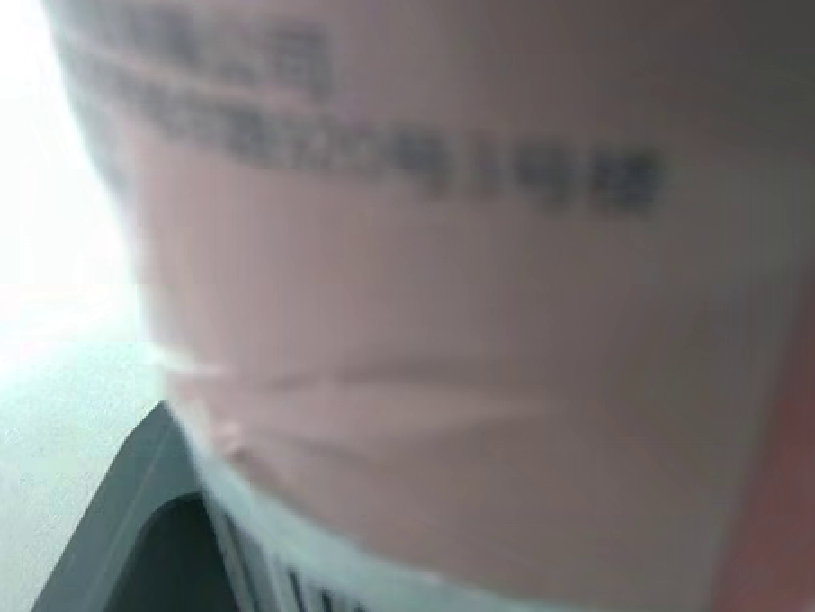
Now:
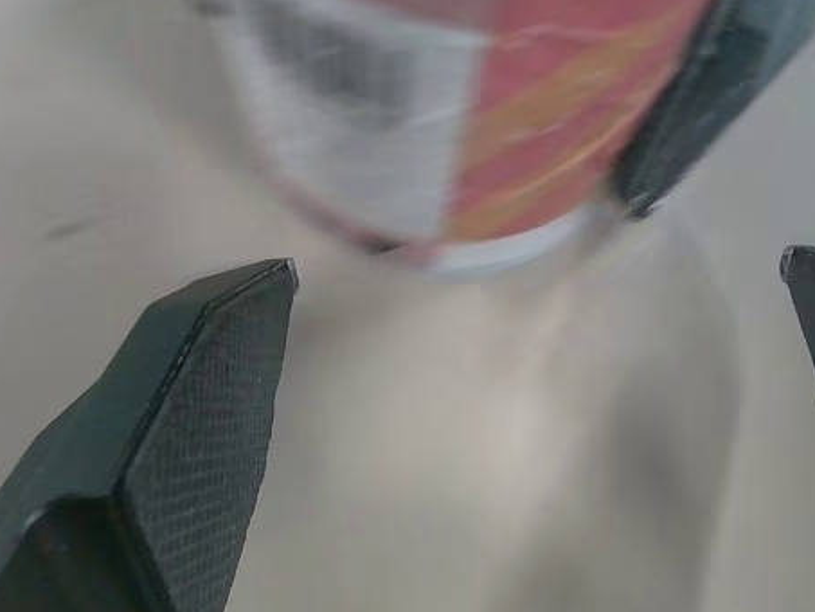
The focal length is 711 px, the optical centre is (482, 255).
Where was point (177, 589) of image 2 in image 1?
out of view
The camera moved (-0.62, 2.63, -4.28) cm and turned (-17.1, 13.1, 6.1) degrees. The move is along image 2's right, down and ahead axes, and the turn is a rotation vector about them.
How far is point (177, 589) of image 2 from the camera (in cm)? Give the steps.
Same point in image 1: out of view, so can't triangulate
Depth by eye ~ 6.2 cm
